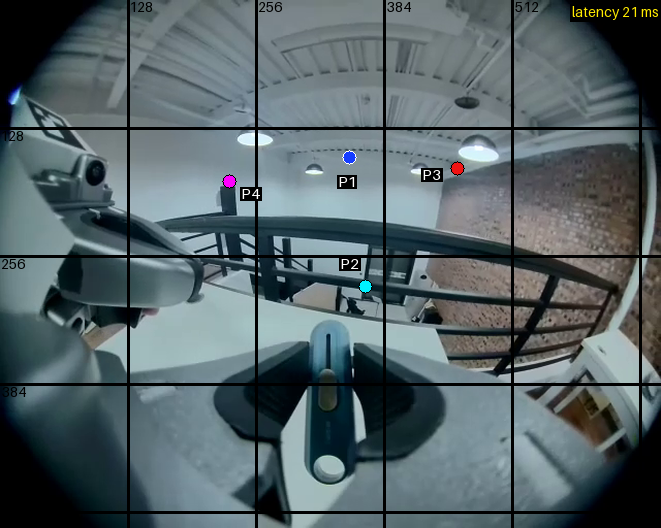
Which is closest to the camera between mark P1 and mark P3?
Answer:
mark P3
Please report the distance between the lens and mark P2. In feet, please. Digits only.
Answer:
1.8
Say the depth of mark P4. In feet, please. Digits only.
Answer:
10.1
